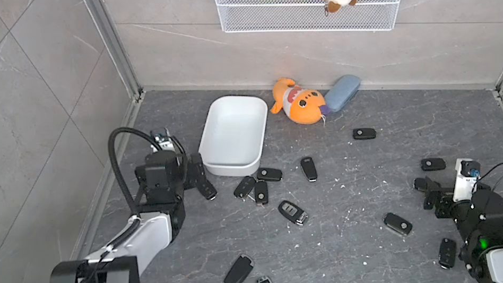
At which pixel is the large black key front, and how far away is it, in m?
(240, 270), 0.867 m
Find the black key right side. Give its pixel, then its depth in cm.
(432, 164), 104.5 cm
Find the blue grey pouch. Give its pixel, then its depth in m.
(344, 89), 1.195 m
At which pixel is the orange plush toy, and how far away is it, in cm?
(300, 105), 107.4 cm
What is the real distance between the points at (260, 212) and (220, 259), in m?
0.143
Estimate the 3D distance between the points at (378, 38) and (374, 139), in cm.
29.7
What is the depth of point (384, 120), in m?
1.154
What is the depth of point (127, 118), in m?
1.237
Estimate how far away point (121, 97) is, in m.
1.238
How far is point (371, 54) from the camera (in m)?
1.188
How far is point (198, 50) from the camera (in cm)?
115.4
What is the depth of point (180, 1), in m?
1.030
